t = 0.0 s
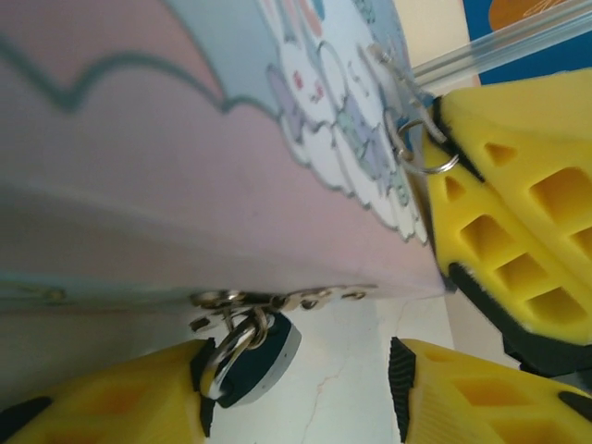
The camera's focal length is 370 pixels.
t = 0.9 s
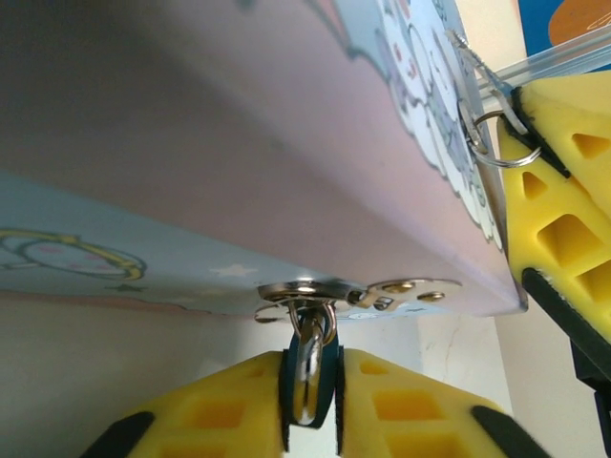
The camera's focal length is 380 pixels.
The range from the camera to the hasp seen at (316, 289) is 7.0 centimeters.
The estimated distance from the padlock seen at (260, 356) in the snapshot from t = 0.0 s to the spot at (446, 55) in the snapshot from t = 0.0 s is 69.0 centimeters.
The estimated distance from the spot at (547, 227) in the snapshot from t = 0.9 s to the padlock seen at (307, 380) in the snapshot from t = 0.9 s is 6.6 centimeters.
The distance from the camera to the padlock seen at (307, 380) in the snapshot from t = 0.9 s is 7.4 centimeters.
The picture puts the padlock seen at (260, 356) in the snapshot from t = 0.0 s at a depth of 9.4 centimeters.
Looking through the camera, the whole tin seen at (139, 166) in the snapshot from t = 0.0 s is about 2.7 centimeters away.
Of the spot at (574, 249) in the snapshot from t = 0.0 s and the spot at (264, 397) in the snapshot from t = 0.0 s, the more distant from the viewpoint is the spot at (264, 397) in the snapshot from t = 0.0 s.
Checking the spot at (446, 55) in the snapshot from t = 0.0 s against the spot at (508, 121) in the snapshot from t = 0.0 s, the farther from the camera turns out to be the spot at (446, 55) in the snapshot from t = 0.0 s.
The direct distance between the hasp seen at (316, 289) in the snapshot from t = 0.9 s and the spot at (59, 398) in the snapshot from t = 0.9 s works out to 5.3 centimeters.
